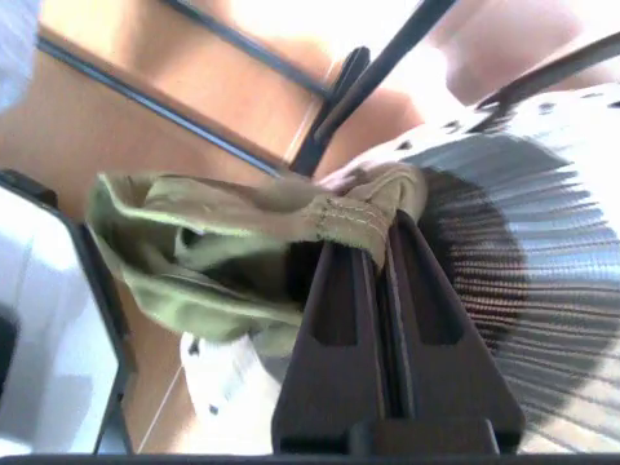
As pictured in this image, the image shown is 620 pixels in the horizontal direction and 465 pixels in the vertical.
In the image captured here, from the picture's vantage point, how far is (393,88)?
73.0 centimetres

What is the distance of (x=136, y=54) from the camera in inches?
26.19

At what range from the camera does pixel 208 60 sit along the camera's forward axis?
685mm

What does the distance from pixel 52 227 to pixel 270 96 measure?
404mm

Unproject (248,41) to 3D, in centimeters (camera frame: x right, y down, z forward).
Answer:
(-9.8, -31.0, 69.0)

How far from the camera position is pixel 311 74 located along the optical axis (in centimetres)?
70.9

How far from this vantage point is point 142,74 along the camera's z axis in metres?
0.668

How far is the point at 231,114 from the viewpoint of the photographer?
0.691 m

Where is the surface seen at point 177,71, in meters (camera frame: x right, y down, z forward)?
(-0.207, -0.254, 0.678)

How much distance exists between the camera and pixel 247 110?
27.36 inches

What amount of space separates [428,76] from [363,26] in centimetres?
13.8

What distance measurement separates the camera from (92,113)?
65.7 centimetres

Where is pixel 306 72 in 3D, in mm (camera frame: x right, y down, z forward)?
(-4, -268, 708)

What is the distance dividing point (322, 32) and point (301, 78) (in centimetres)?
8.2

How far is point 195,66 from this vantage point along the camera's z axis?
26.85 inches
